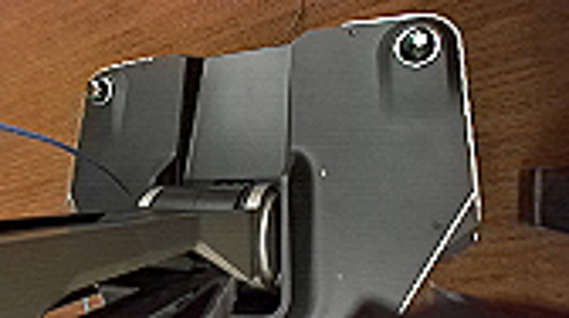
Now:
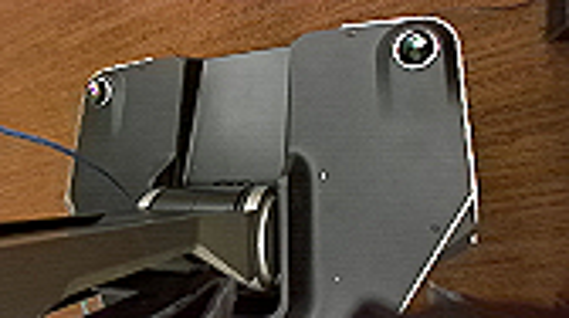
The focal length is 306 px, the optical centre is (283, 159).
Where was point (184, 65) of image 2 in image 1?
[184, 64]
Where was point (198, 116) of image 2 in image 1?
[198, 116]
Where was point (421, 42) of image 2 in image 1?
[423, 38]
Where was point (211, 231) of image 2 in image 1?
[212, 229]
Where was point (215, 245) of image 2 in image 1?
[215, 242]
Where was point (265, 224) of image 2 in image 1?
[266, 224]
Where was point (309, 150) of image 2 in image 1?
[310, 149]
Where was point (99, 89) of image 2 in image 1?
[99, 89]
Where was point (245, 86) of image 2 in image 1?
[246, 84]
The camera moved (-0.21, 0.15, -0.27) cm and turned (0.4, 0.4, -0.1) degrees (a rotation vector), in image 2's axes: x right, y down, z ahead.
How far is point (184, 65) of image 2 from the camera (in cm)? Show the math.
Same point in image 1: (184, 64)
Lens distortion: small
With the camera's turn undone = (184, 64) rotated by (-0.4, -0.4, 0.1) degrees = (182, 66)
Disparity in x = 182 - 184 = -2 px, too small to triangulate
Estimated depth ≈ 52.6 cm
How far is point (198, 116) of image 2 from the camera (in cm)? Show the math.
Same point in image 1: (198, 116)
Lens distortion: small
With the camera's turn undone = (198, 116) rotated by (-0.4, -0.4, 0.1) degrees = (196, 118)
Disparity in x = 196 - 198 = -2 px, too small to triangulate
Estimated depth ≈ 52.9 cm
